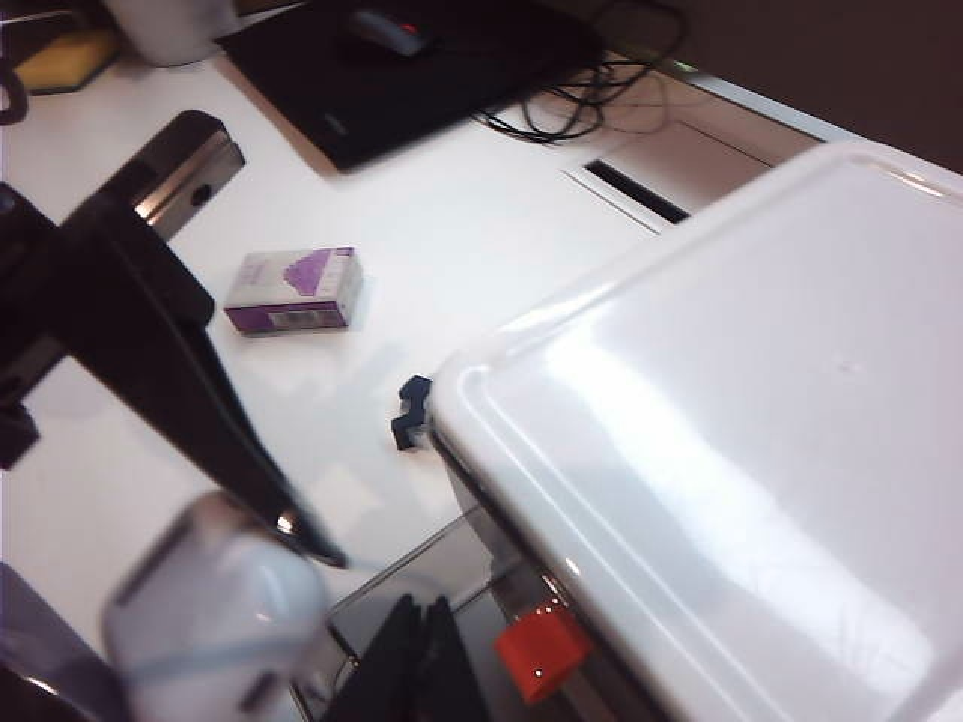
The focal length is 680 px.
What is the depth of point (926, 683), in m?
0.114
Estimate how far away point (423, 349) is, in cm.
41.3
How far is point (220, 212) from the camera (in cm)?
55.7
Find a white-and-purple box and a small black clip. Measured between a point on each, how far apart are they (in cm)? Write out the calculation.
White-and-purple box: at (286, 289), depth ≈ 42.6 cm
Small black clip: at (410, 420), depth ≈ 35.3 cm
Difference in the image plane ≈ 11.3 cm
Depth difference = 42.6 − 35.3 = 7.3 cm
Total distance = √(difference in the image plane² + depth difference²) = √(11.3² + 7.3²) = 13.5 cm
